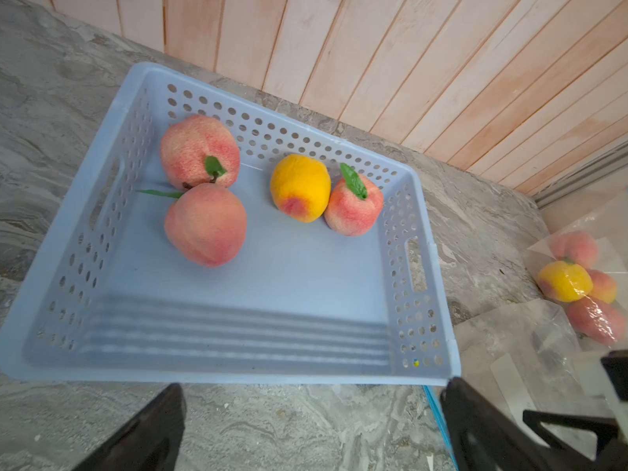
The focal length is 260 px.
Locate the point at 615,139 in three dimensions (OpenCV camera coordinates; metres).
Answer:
(0.637, -0.190, 0.557)

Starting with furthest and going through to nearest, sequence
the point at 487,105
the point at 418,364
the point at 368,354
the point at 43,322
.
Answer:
the point at 487,105 → the point at 368,354 → the point at 418,364 → the point at 43,322

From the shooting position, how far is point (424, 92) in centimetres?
45.3

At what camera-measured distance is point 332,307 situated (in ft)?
1.027

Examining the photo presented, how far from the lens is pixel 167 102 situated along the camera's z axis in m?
0.280

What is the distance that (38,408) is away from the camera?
18.4cm

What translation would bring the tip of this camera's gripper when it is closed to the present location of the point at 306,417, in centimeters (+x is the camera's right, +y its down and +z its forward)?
(-0.8, 11.4, 16.0)

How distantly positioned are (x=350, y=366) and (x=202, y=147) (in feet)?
0.865

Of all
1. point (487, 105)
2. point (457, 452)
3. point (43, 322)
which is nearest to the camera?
point (457, 452)

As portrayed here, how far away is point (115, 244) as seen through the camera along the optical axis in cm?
24.3

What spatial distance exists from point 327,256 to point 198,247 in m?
0.164

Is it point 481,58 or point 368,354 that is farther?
point 481,58

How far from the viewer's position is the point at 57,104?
282mm

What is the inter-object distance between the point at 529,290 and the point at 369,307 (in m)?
0.393

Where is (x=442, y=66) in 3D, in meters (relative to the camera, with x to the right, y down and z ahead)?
(0.203, -0.247, 0.418)

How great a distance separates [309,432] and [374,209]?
0.234 metres

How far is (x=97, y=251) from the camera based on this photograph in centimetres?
21.3

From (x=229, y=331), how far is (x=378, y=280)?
203mm

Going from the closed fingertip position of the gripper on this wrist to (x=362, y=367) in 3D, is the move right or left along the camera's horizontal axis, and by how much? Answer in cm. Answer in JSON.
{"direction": "right", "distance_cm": 5.5}

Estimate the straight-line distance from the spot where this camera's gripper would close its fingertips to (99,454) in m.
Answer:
0.061

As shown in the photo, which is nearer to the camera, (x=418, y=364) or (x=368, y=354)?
(x=418, y=364)

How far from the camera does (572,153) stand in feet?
1.925

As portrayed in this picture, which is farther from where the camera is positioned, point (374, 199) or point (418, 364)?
point (374, 199)

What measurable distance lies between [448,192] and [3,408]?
627 mm

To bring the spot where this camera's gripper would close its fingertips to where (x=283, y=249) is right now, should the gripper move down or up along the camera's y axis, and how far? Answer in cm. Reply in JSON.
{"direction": "up", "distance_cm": 3.6}

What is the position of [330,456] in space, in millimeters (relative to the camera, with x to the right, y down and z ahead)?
(16, 198, 248)

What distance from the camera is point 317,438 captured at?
0.819 feet
